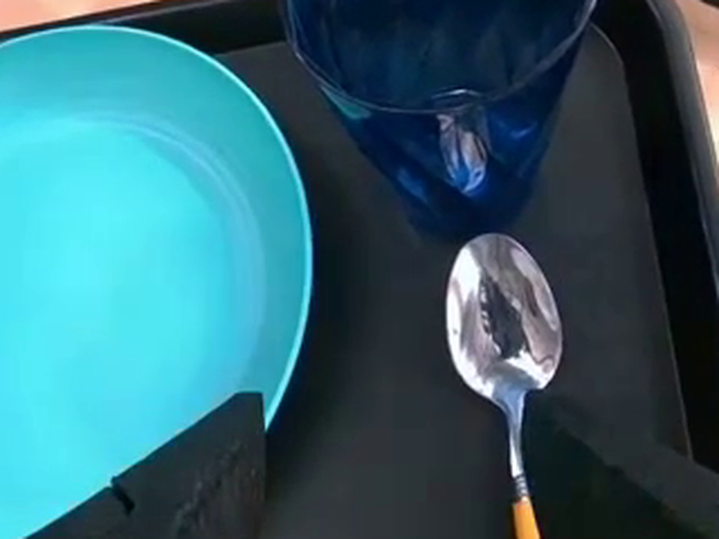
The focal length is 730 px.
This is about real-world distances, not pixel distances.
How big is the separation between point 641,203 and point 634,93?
4.9 centimetres

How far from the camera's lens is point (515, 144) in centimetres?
23.2

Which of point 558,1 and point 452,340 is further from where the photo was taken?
point 452,340

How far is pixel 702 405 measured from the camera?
259mm

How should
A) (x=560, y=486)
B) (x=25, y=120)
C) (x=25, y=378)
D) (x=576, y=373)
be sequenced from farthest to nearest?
(x=25, y=120) → (x=25, y=378) → (x=576, y=373) → (x=560, y=486)

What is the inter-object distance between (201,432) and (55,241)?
0.940ft

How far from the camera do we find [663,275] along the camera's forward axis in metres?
0.280

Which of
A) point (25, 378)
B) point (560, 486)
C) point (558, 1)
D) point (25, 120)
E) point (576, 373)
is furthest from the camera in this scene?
point (25, 120)

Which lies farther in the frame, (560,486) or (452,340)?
(452,340)

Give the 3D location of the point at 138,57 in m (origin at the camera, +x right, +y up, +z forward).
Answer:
(-0.105, 0.101, 0.344)

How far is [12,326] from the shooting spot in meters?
0.330

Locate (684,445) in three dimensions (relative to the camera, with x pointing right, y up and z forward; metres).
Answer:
(0.115, -0.063, 0.260)

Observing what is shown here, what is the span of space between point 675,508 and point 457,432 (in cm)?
21.1

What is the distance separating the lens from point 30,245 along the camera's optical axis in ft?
1.122

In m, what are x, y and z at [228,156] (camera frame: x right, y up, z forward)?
(-0.059, 0.050, 0.325)

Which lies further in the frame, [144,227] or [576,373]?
[144,227]

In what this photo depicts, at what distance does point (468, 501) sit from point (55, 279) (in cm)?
21.1

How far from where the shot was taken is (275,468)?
11.18 inches

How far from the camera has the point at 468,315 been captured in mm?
283

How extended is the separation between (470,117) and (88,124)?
0.226 meters

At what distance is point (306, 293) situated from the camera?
11.14 inches

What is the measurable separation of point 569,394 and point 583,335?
0.023m

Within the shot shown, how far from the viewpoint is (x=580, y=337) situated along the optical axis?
0.278 metres
